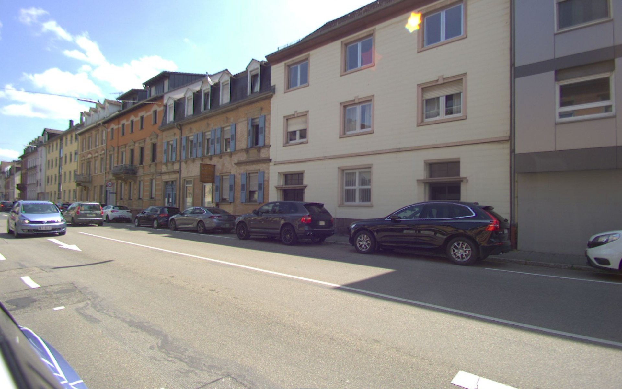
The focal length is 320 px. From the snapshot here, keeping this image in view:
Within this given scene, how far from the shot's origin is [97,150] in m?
40.5

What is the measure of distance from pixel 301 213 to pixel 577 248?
345 inches

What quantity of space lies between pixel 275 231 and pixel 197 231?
6.25 meters

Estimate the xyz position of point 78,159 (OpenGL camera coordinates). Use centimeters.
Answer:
(-3235, 472, -4590)

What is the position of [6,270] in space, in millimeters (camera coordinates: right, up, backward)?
(-6593, -1654, -7112)

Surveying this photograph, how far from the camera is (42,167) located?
59.4 metres

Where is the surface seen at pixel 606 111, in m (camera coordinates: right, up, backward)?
(8.69, 2.31, -9.36)

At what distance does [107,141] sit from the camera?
37.8 metres

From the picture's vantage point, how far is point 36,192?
61910mm

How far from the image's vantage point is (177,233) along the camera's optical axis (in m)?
18.0

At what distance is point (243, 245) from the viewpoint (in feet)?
40.9

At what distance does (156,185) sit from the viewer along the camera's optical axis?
28962 mm

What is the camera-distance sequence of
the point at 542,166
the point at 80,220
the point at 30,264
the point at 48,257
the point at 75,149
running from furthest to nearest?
the point at 75,149 > the point at 80,220 > the point at 542,166 > the point at 48,257 > the point at 30,264

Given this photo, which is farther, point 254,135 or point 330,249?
point 254,135

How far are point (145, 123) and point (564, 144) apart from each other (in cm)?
3216

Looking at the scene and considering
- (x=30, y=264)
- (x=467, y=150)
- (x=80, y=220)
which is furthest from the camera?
(x=80, y=220)

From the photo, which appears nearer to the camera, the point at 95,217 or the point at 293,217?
the point at 293,217

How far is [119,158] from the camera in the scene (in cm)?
3554

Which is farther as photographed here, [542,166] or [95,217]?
[95,217]

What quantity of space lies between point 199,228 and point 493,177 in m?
13.6

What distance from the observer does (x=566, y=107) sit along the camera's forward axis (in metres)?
9.98

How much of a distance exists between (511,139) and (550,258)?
395cm

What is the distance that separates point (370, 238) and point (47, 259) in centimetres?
904
